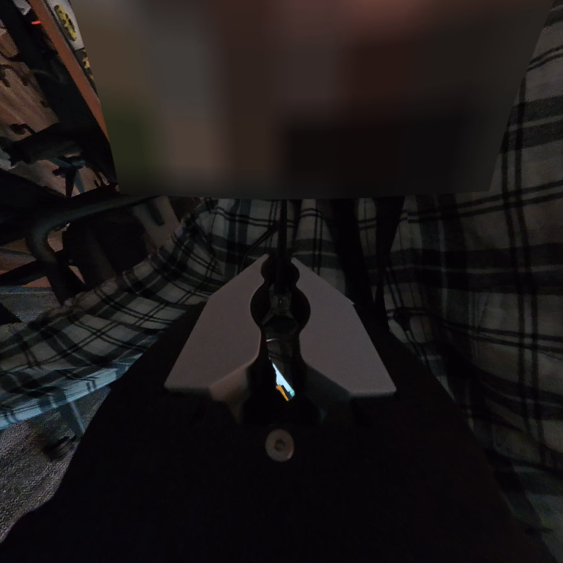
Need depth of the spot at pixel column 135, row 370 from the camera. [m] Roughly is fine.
approximately 0.07 m
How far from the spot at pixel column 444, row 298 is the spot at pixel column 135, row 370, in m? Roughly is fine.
approximately 0.16 m
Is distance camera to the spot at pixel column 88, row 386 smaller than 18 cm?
no
